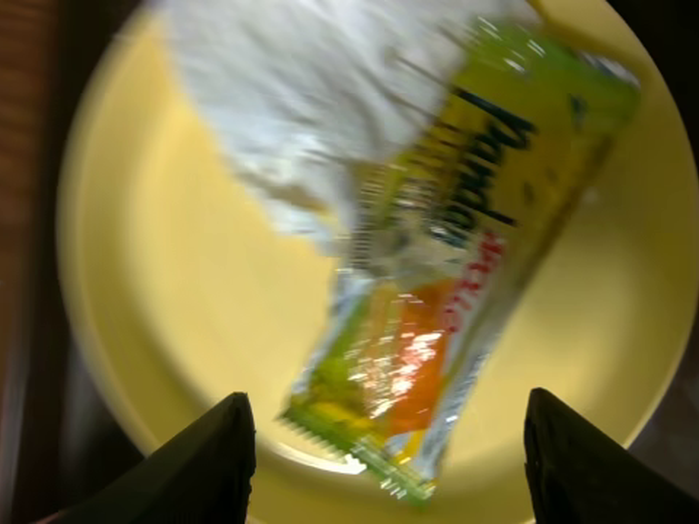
[request] is the spot at pixel <31, 336> more distant from the lens than the spot at pixel <162, 166>
(Y/N)
[reply] Y.
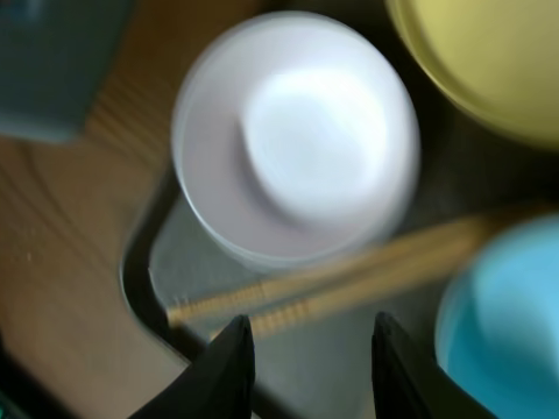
[request] is the spot at pixel <368, 65> more distant from the lens than the spot at pixel <260, 105>
(Y/N)
[reply] N.
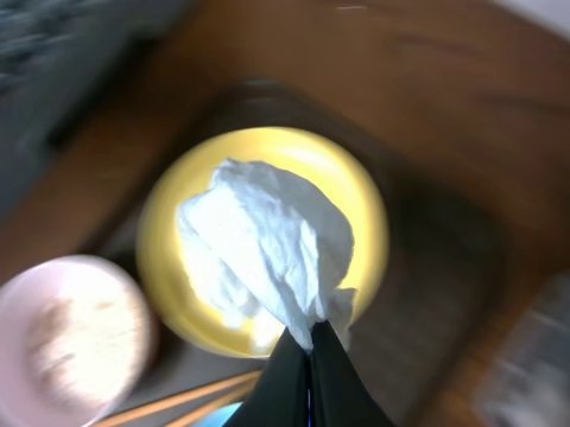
[request] is the spot at pixel <477, 229> more distant from the lens than the spot at pixel <17, 210>
(Y/N)
[reply] N.
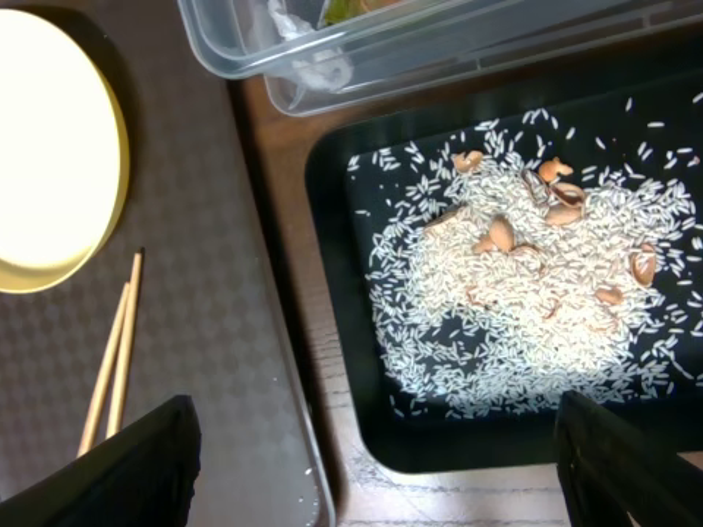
[request] is the spot at pixel <568, 372> more distant from the lens than the spot at pixel <327, 350>
(Y/N)
[reply] N.
